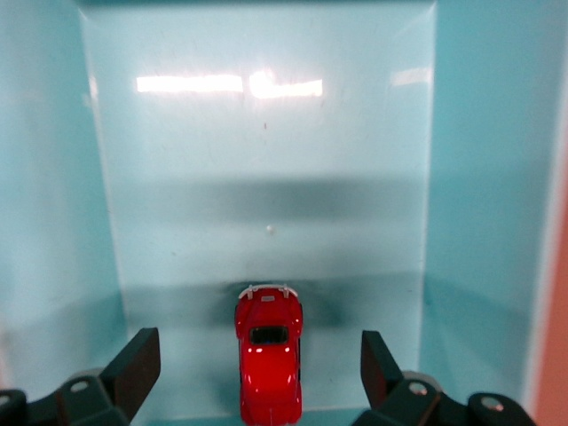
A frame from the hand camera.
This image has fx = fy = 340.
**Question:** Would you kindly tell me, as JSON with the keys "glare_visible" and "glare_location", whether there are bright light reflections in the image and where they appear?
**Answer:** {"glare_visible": true, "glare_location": "upper part of the image"}

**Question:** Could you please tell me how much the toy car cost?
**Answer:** I'm sorry, but the price of the toy car can't be told from the photo.

**Question:** the depth at the box wall at x=479, y=177? Tell me briefly.
**Answer:** 18.3 centimeters or so.

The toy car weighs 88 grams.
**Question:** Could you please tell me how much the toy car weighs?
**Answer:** The toy car weighs 88 grams.

**Question:** What is the distance between the camera and the toy at x=268, y=364? Tell me briefly.
**Answer:** Roughly 20.2 centimeters.

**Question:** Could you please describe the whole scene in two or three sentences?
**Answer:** A red toy car sits near the bottom of the view inside a glossy light-blue container. Two black gripper fingers reach in from the lower left and lower right, on either side of the car. A strip of orange-red surface is visible outside the container at the right edge.

**Question:** How far is point x=200, y=298 away from the box wall at x=479, y=177? Tell me briefly.
**Answer:** That's roughly 19.5 centimeters.

